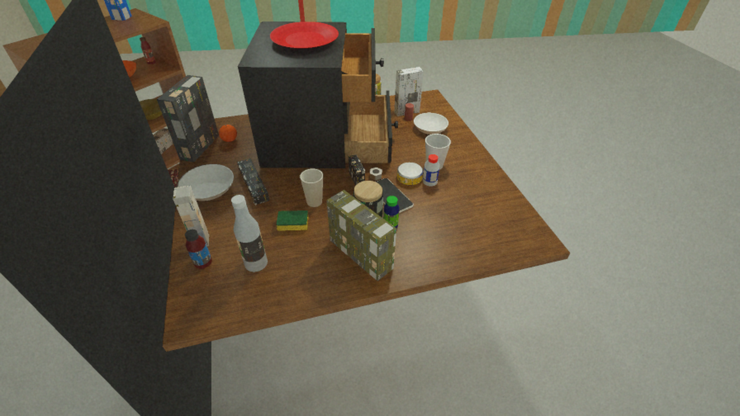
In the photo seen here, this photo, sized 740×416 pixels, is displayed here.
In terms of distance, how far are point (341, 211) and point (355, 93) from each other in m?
0.407

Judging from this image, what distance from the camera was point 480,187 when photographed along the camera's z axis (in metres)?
1.348

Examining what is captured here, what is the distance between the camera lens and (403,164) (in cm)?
137.6

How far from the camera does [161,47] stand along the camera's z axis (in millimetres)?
2304

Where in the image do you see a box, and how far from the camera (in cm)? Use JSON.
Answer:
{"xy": [190, 211], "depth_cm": 106.1}

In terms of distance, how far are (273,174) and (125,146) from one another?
0.460m

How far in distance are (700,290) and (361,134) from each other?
203.0cm

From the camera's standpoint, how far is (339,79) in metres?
1.194

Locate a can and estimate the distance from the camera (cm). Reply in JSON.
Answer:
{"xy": [410, 173], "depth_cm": 134.2}

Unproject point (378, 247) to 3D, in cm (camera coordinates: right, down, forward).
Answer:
(2.1, 9.3, 98.4)

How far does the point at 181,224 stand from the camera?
121.7 centimetres

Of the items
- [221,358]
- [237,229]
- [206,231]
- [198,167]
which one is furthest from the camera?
[221,358]

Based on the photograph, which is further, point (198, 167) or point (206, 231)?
point (198, 167)

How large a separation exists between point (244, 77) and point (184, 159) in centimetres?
42.9

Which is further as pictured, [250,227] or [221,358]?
[221,358]

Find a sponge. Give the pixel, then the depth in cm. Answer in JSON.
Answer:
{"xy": [292, 220], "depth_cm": 119.4}

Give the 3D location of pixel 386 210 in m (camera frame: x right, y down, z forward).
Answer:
(0.045, 0.006, 1.161)

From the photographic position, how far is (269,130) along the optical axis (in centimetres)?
131.3

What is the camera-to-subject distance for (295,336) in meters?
1.991

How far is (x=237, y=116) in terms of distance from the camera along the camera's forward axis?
1.650m
